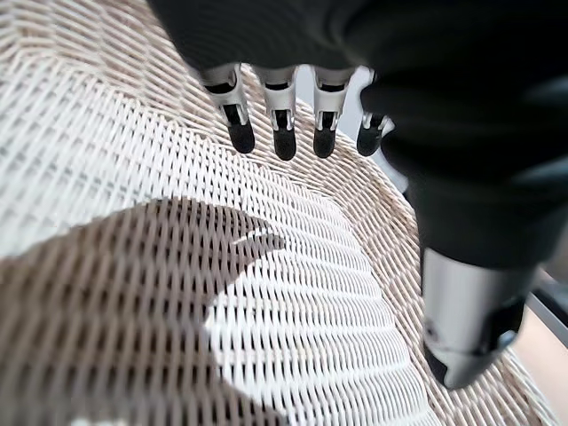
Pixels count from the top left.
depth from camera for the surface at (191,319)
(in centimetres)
13.1
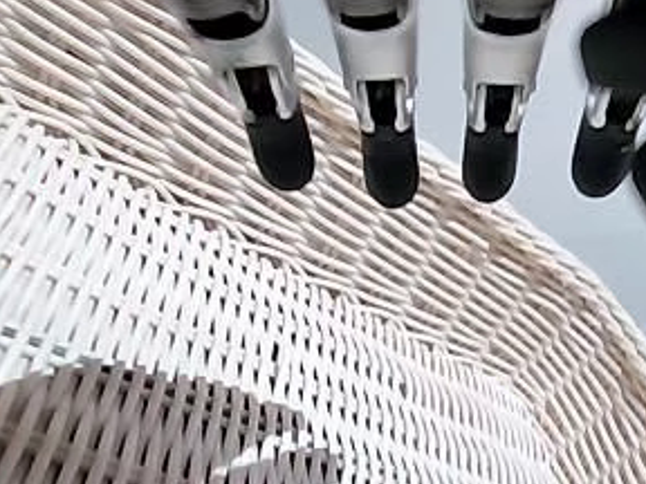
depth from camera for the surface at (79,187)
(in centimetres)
24.3
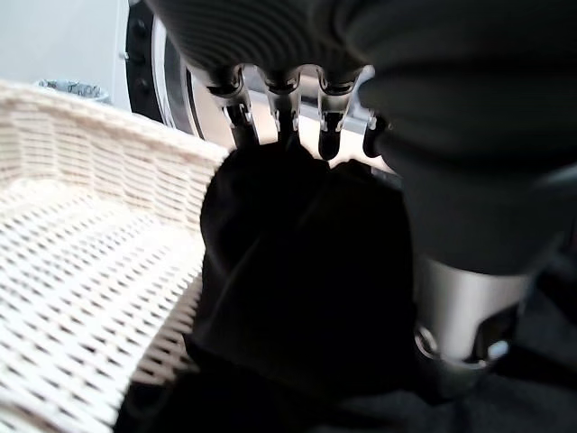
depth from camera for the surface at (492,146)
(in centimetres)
5.2
